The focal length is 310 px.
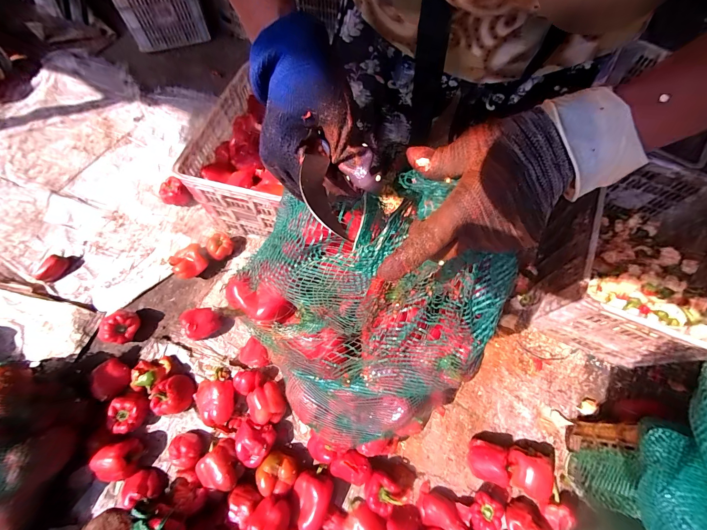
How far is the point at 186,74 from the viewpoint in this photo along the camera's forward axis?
4.744 ft

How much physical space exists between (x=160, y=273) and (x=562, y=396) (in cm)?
131.4

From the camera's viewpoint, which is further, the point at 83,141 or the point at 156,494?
the point at 83,141

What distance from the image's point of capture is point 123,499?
75.7 centimetres

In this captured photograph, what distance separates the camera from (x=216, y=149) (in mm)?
981

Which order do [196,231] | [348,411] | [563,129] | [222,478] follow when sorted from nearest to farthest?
[563,129] → [348,411] → [222,478] → [196,231]

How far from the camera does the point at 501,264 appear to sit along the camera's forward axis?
273mm

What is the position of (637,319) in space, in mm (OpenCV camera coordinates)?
(709, 137, 777)

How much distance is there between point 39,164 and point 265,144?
161.9cm

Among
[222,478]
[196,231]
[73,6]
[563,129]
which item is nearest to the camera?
[563,129]

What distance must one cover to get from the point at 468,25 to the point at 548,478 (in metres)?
0.959

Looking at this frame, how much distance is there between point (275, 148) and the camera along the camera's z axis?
19.8cm

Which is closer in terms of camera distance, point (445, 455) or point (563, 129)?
point (563, 129)

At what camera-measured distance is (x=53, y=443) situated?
721mm

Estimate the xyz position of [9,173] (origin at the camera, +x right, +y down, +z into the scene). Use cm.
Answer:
(-135.4, -36.0, 121.7)

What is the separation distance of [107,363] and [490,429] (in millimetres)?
1089

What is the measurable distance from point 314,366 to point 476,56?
415mm

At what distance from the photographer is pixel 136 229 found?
3.650 ft

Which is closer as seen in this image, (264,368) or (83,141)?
(264,368)

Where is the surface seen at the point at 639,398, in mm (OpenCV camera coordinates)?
(828, 387, 902)

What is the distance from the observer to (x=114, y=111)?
1.353m

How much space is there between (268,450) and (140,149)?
1241 millimetres

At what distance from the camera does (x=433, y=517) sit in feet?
2.532
